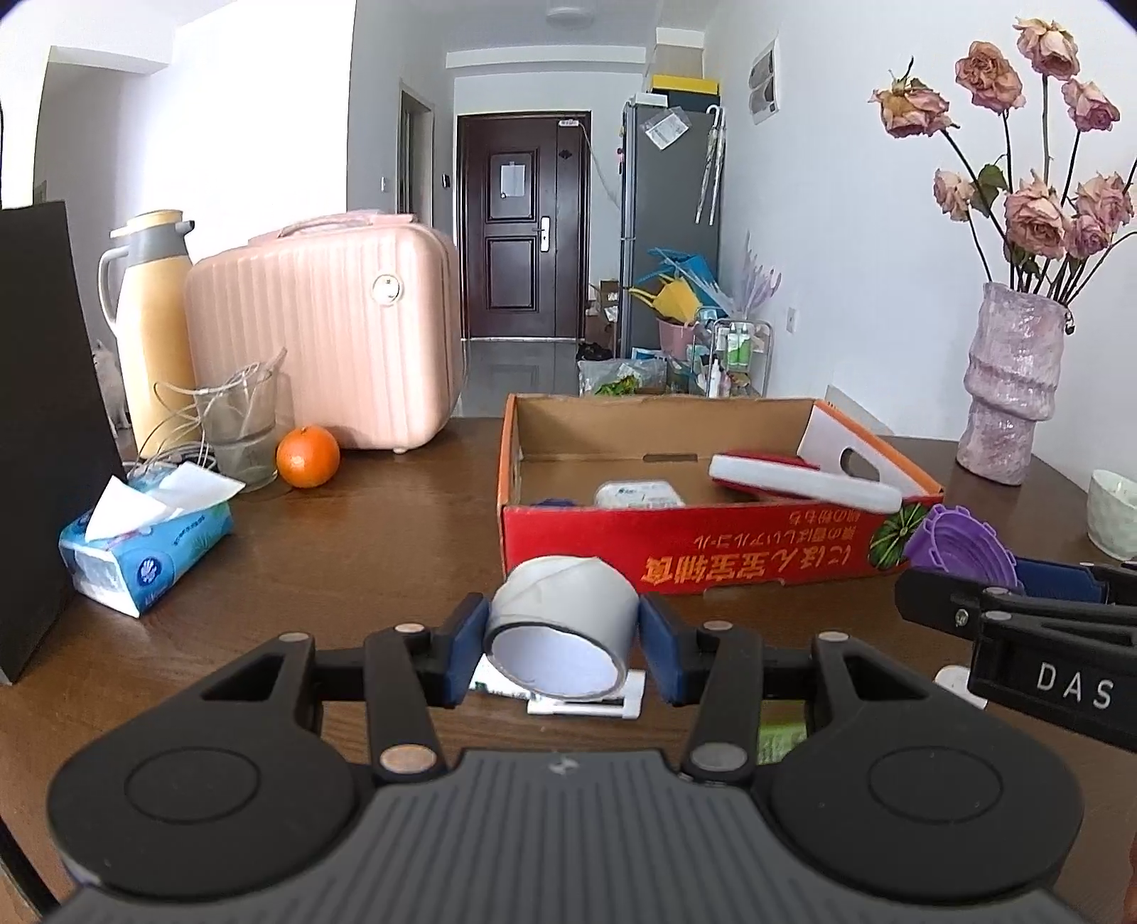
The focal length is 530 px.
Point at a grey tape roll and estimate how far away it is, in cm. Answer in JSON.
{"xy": [562, 617], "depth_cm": 13.1}
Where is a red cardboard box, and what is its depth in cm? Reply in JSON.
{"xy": [562, 447], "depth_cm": 53.4}
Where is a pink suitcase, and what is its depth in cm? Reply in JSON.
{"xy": [357, 293], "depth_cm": 46.2}
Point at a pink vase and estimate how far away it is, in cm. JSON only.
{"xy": [1008, 360], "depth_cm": 45.2}
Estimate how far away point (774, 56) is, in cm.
155.4
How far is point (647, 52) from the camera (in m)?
3.320
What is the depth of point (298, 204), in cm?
228.8
